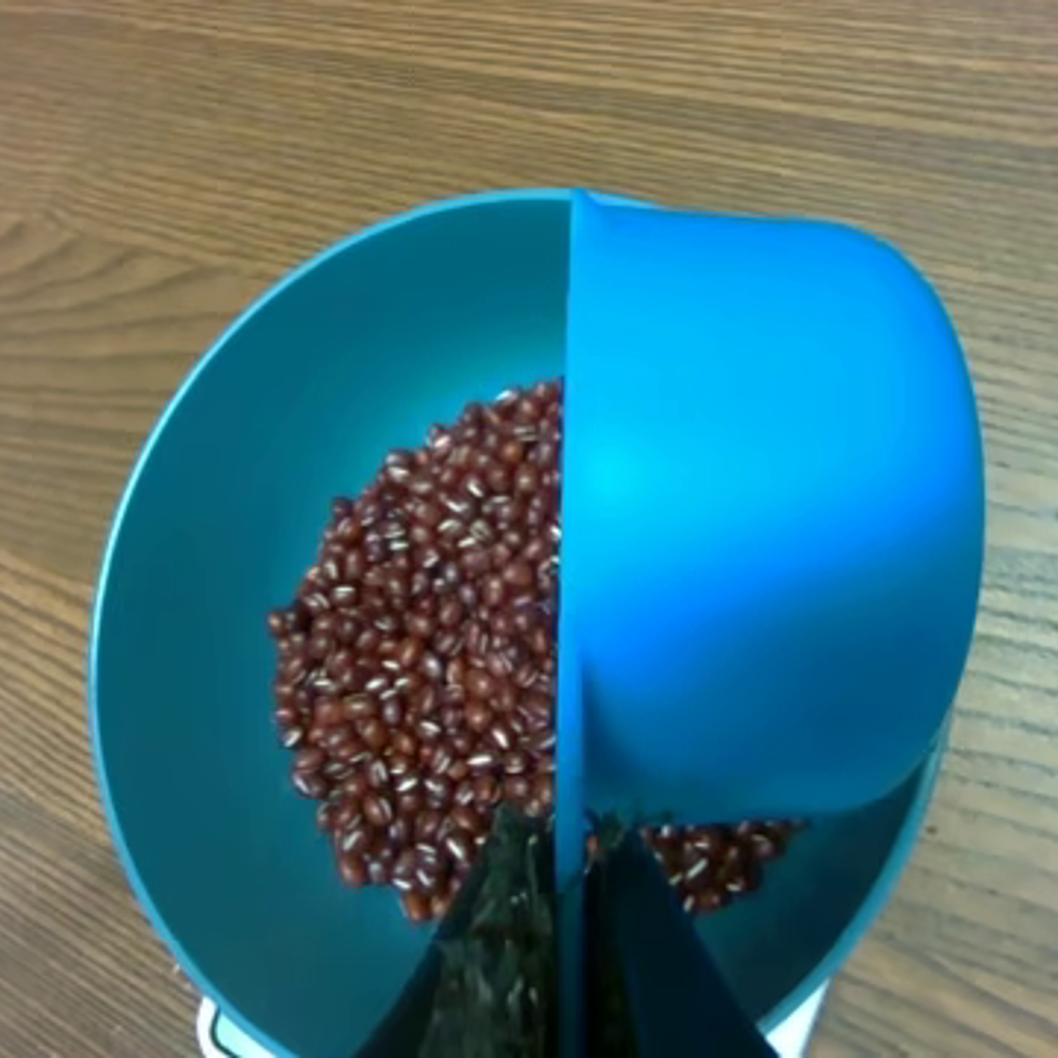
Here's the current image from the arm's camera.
[request] is the small blue scoop located at (771,498) left or right of the bowl located at (412,321) in this picture?
a: left
b: right
[reply] b: right
[request] Against the bowl located at (412,321), is the small blue scoop located at (771,498) nearer to or farther from the camera? Select closer or farther.
a: farther
b: closer
[reply] b: closer
[request] if the fingers only open to 3 centimetres, is the small blue scoop located at (771,498) narrow enough for them?
a: Yes
b: No
[reply] b: No
[request] The bowl located at (412,321) is the goal: which vertical direction on screen gets the small blue scoop located at (771,498) there?
a: up
b: down
[reply] a: up
